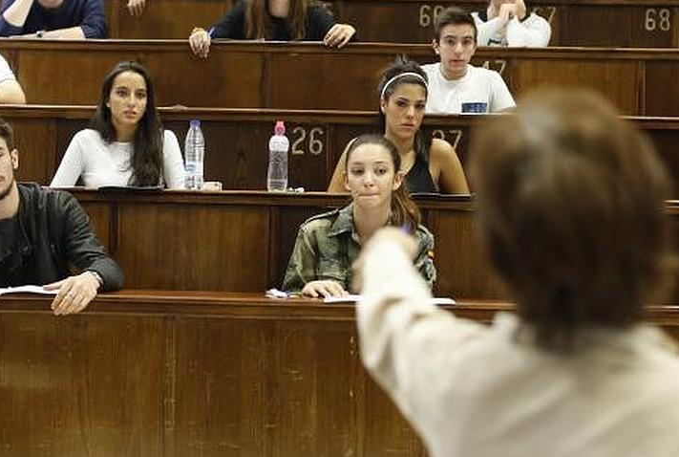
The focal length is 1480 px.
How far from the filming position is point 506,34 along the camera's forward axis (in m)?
4.79

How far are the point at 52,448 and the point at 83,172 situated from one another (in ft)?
3.48

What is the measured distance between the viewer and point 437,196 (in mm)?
3444

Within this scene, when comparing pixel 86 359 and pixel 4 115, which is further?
pixel 4 115

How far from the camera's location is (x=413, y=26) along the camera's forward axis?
5082mm

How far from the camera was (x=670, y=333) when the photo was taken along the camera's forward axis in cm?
290

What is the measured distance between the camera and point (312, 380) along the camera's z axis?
9.65 ft

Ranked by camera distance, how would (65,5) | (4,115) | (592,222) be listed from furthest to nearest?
(65,5), (4,115), (592,222)

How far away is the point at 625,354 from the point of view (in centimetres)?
103

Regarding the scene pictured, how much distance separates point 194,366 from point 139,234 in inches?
22.7

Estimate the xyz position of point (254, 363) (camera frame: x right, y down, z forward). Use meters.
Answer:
(-0.17, 0.27, 2.95)

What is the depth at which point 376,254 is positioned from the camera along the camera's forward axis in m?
1.23

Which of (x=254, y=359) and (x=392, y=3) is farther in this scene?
(x=392, y=3)

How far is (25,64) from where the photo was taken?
14.9ft

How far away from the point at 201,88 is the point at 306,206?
1234mm

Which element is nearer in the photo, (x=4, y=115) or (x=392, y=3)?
(x=4, y=115)

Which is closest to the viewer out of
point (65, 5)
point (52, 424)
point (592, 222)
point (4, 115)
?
point (592, 222)

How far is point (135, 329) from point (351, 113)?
1259 mm

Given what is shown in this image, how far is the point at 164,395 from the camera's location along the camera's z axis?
2960 mm

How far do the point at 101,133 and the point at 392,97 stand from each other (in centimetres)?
76

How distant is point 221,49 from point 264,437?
187cm

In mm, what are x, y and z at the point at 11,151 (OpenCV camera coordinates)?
(-727, -171, 3296)

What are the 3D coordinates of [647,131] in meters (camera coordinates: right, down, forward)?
(0.84, -0.26, 4.01)
